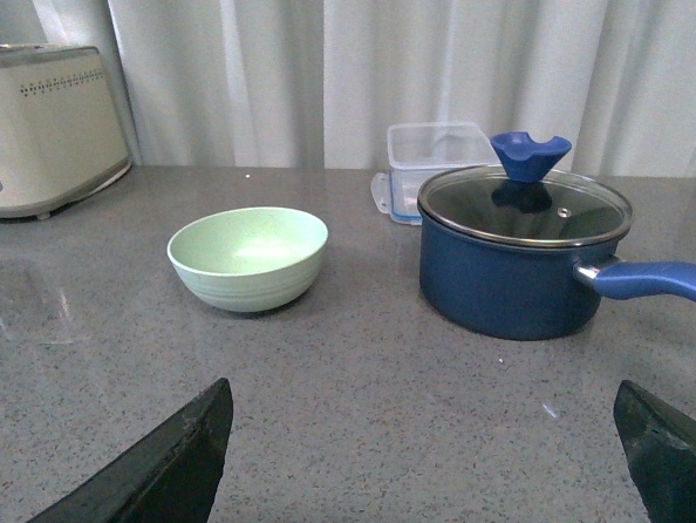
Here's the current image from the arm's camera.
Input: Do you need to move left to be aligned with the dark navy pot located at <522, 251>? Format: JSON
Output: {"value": false}
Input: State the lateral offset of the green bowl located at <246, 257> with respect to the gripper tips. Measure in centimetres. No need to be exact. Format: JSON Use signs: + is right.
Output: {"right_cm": -14}
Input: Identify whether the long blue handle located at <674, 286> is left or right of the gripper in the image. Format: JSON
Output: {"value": "right"}
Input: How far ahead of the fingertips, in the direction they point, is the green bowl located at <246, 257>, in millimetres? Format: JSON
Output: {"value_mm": 335}
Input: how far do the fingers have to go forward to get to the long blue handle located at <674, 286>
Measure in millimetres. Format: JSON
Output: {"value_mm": 162}
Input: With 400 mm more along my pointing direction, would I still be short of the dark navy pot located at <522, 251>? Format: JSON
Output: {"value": false}
